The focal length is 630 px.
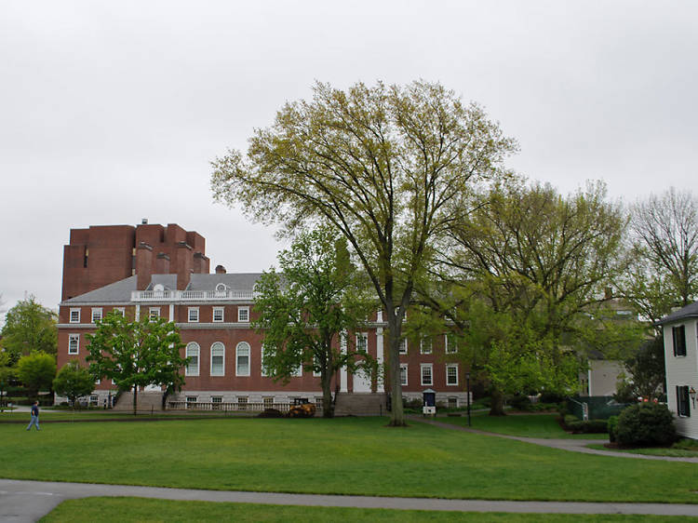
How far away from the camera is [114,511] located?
1281 cm

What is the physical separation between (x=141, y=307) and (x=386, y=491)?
53056mm

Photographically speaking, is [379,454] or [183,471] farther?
[379,454]

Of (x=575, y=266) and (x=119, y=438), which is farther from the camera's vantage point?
(x=575, y=266)

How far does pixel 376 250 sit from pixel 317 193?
17.3 feet

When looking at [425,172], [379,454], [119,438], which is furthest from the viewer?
[425,172]

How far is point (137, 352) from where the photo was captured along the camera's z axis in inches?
1890

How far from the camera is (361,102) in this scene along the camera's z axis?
3588 centimetres

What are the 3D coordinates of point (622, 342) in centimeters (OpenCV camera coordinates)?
(1694, 505, 3900)

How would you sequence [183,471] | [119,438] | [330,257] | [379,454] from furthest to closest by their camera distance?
[330,257], [119,438], [379,454], [183,471]

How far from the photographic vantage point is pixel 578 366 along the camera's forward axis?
38.5 m

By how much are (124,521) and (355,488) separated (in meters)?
5.80

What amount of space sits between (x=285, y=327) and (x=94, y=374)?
15232 millimetres

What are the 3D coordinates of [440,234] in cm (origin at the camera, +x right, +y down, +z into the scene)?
(578, -173, 3962)

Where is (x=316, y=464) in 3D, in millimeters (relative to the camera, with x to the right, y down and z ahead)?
(-1020, 6463, 19984)

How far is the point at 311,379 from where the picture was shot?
198 ft

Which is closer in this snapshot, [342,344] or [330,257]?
[330,257]

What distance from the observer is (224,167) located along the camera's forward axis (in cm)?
3731

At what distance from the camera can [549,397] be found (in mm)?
60719

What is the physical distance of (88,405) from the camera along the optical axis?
61250mm

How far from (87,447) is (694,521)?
20734 mm

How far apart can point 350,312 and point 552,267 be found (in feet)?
48.8

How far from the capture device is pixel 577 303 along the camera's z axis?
40969 mm
